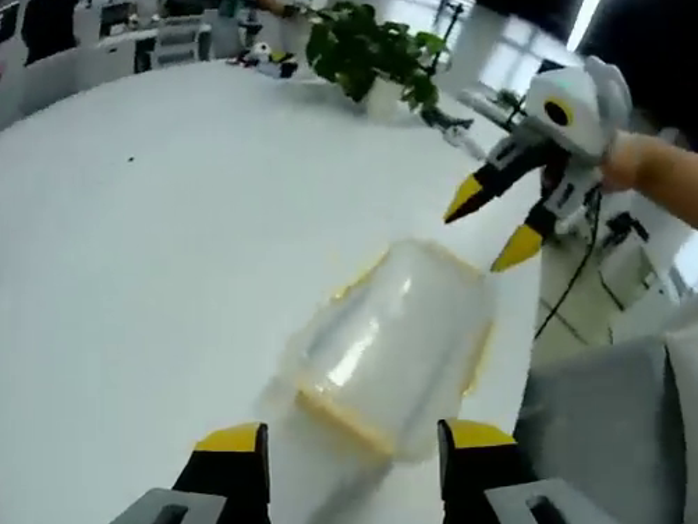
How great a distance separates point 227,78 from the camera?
66.4cm

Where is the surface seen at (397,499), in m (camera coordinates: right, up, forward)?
(0.036, -0.177, 0.166)

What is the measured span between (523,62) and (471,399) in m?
5.44

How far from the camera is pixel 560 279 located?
210.8cm

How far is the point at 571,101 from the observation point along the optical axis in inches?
5.70

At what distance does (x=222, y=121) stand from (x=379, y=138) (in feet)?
1.07

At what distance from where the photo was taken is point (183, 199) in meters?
0.30

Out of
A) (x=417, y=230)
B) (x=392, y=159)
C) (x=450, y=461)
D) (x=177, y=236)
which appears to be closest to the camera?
(x=450, y=461)

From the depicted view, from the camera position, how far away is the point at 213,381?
19.0cm

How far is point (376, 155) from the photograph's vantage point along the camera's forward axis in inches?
20.85

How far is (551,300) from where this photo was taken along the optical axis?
183.4cm

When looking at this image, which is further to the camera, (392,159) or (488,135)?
(488,135)

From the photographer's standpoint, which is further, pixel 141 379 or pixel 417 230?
pixel 417 230

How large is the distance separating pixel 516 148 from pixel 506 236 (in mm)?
310

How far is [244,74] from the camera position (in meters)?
0.73

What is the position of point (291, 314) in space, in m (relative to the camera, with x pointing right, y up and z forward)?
(-0.050, -0.045, 0.252)

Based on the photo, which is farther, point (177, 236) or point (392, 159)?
point (392, 159)

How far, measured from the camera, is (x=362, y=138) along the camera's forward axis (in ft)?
1.86

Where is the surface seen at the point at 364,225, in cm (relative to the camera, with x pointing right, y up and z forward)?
(1.9, 4.6, 37.0)

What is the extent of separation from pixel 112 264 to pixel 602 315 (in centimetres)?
329.9

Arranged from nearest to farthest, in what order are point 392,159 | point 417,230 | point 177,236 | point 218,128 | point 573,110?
point 573,110
point 177,236
point 417,230
point 218,128
point 392,159

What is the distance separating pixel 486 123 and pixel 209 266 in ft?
5.20

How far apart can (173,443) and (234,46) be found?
2404mm
